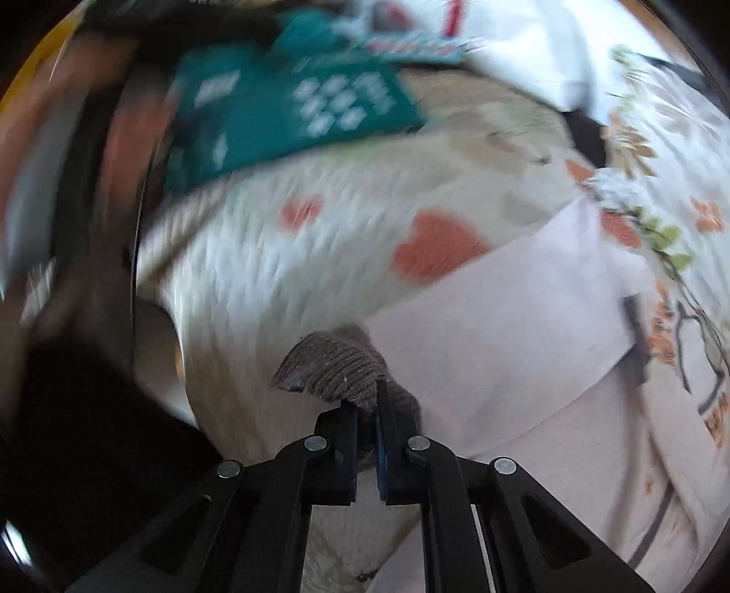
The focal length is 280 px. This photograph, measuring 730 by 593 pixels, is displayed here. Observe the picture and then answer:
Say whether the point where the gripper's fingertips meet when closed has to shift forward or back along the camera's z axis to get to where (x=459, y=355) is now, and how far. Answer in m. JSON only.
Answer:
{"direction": "forward", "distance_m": 0.020}

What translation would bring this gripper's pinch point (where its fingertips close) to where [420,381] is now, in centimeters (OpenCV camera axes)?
(3.0, -0.1, 1.2)

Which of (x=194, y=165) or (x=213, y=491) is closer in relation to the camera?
(x=213, y=491)

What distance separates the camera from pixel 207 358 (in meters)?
0.160

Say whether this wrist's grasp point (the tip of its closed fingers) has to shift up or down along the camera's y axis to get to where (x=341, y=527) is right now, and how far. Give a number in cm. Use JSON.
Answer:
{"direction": "down", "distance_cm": 7.1}

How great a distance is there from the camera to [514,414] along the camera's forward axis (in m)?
0.131

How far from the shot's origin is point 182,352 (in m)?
0.167

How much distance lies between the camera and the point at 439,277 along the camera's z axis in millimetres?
178

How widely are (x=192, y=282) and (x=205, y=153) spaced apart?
0.170 meters

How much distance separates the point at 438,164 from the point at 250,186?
18.9 centimetres

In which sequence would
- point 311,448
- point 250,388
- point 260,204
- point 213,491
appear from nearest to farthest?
point 213,491 < point 311,448 < point 250,388 < point 260,204

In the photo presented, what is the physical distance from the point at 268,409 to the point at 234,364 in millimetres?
36

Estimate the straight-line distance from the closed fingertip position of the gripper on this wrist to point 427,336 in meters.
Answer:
0.051

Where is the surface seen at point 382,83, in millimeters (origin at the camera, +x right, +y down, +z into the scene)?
(28, -303, 276)

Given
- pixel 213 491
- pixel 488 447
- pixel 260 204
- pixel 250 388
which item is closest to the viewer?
pixel 213 491

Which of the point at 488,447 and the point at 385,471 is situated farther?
the point at 488,447

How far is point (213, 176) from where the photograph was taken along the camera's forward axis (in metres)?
0.238

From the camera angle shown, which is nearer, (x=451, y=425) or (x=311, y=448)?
(x=311, y=448)

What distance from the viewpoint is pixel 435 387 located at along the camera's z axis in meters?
0.139

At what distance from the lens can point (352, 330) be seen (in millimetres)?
159

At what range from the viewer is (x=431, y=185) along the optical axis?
237 millimetres

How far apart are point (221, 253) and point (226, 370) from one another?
91 millimetres

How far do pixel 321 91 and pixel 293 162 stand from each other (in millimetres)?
122

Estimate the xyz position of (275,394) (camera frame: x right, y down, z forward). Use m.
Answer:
(-0.047, 0.045, 0.146)

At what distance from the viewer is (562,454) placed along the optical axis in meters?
0.117

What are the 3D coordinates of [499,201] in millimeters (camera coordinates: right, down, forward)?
(135, -109, 234)

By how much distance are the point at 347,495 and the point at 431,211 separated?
0.213 metres
